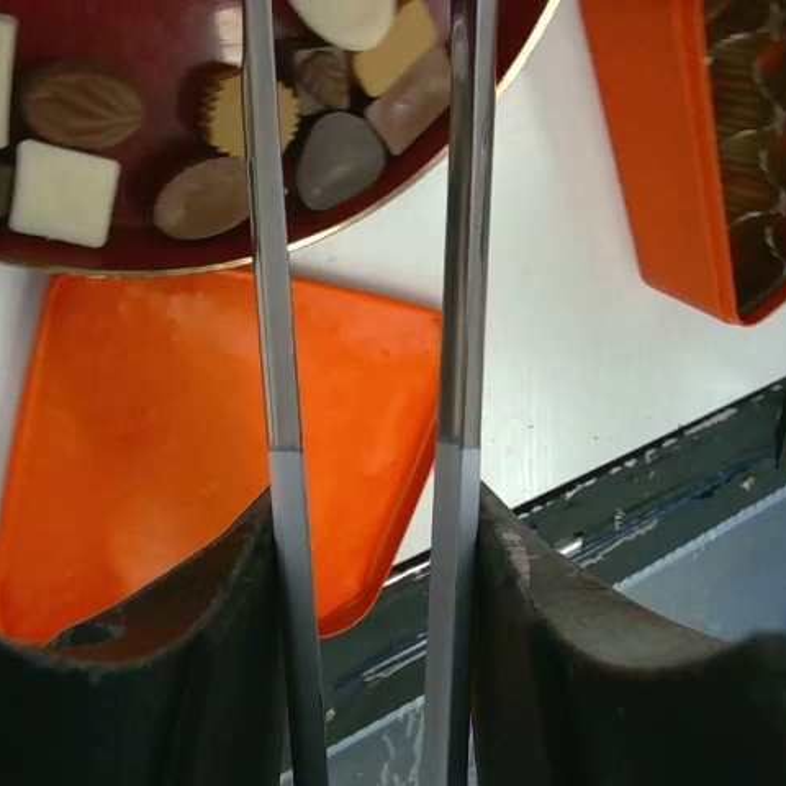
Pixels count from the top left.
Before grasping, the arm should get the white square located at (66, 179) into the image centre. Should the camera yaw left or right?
Left.
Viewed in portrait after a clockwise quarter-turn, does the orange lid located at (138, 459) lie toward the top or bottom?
Top.
